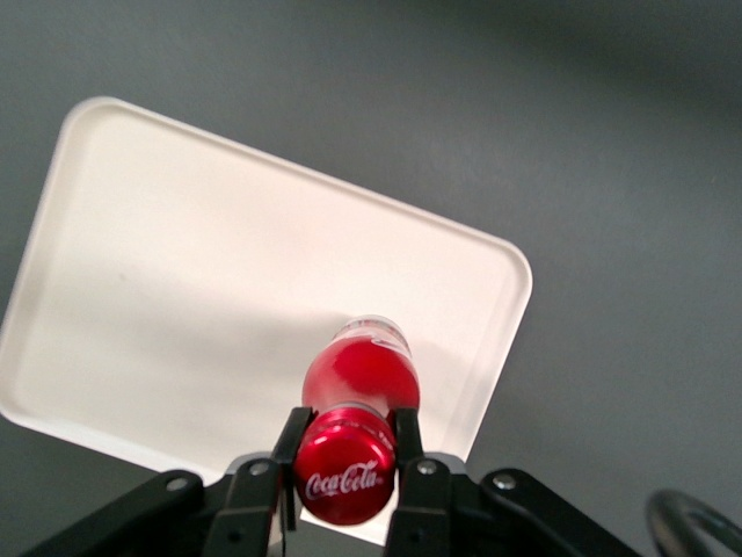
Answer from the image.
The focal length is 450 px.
The cap appears at a camera distance of 11.4 cm.
For the cap, the width is 2.6 cm.
